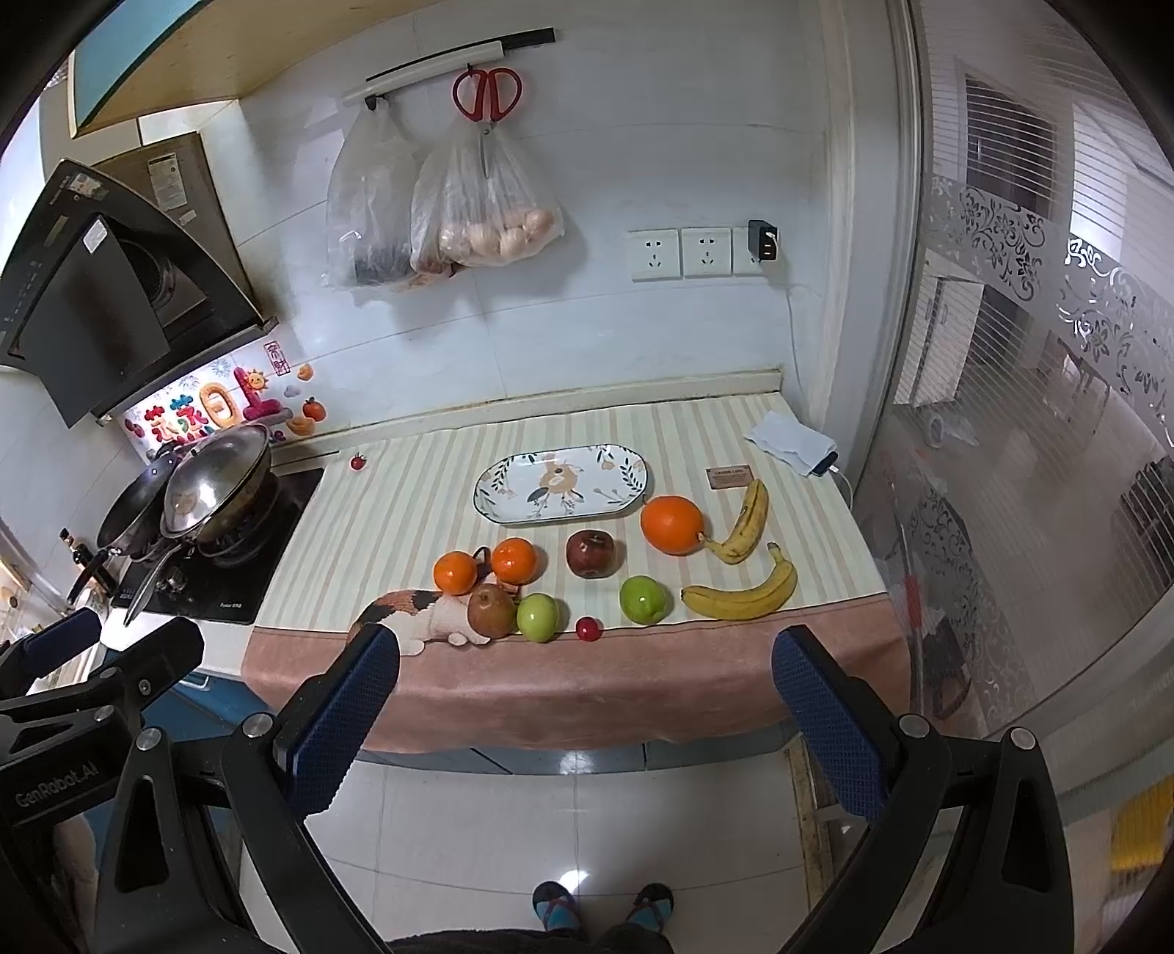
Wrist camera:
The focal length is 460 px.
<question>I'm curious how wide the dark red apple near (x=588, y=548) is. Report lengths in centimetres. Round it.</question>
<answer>6 centimetres</answer>
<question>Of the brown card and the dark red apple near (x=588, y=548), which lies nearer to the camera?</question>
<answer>the dark red apple</answer>
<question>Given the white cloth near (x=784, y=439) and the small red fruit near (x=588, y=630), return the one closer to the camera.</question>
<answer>the small red fruit</answer>
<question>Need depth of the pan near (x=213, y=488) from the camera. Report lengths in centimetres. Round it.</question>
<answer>63 centimetres</answer>
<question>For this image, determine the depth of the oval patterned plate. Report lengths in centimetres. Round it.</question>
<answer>73 centimetres</answer>
